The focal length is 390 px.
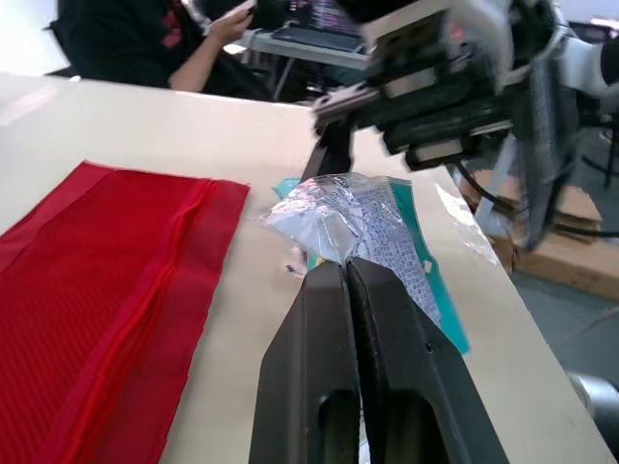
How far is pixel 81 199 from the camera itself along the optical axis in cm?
33.2

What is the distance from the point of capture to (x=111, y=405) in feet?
0.626

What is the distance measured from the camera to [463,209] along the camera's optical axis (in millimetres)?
417

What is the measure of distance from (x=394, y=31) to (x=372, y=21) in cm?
1.0

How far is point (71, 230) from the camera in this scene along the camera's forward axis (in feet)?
0.967

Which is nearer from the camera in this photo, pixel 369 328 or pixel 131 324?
pixel 369 328

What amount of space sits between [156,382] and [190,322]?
44mm

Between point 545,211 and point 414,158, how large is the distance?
7.8 centimetres

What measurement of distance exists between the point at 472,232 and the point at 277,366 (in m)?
0.364

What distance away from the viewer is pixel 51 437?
0.172 metres

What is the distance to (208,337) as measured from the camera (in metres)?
0.244

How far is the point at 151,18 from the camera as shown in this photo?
852 millimetres

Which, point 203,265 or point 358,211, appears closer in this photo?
point 358,211

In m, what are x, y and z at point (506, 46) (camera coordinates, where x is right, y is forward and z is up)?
(0.077, 0.150, 0.073)

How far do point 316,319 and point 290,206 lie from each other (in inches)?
2.22

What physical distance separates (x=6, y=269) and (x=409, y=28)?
283 mm

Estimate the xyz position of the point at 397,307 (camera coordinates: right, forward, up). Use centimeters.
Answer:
(1.6, 7.1, -1.4)

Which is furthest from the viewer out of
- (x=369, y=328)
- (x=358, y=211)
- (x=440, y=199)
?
(x=440, y=199)

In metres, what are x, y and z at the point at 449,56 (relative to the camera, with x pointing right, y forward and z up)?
(0.053, 0.147, 0.067)

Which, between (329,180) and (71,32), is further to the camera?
(71,32)

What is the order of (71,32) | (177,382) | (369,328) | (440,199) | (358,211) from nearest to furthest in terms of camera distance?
1. (369,328)
2. (358,211)
3. (177,382)
4. (440,199)
5. (71,32)

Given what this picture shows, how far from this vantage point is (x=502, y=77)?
14.8cm

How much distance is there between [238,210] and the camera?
1.164 ft
